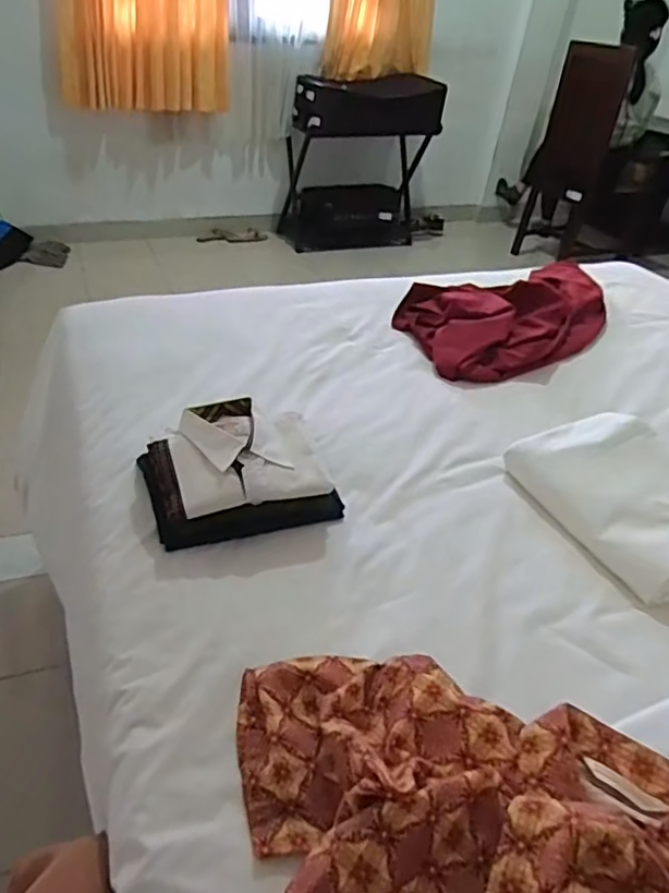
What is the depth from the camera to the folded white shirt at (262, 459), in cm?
86.1
